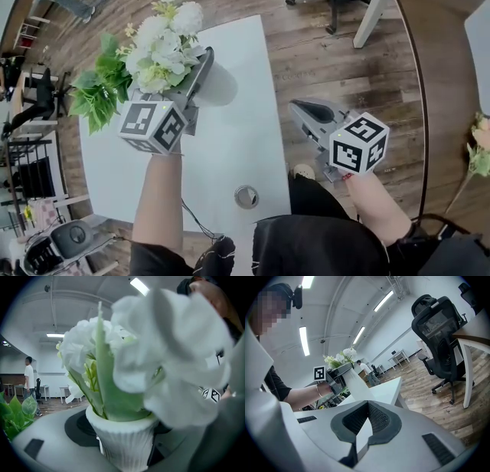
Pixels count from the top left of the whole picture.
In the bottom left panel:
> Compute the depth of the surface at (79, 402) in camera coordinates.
2.13 m
